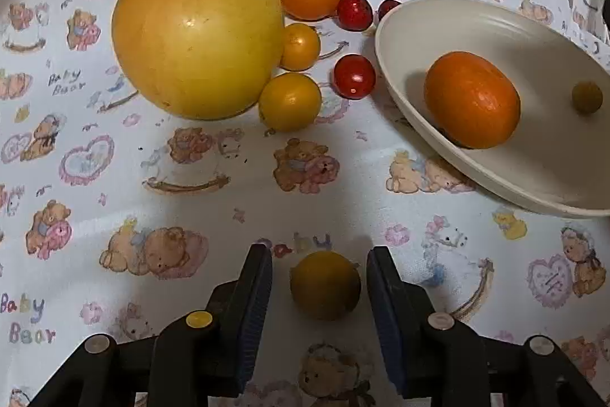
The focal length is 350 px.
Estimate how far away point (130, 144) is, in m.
0.166
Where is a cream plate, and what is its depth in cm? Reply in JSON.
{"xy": [569, 164], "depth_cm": 16.3}
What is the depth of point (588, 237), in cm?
13.7
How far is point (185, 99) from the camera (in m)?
0.148
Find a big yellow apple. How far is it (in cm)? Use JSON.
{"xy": [196, 34], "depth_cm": 13.1}
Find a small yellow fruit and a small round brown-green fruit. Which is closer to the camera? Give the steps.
Small yellow fruit: pixel (290, 100), depth ≈ 15.7 cm
Small round brown-green fruit: pixel (324, 283), depth ≈ 10.8 cm
Depths: 10.8 < 15.7
Closer: small round brown-green fruit
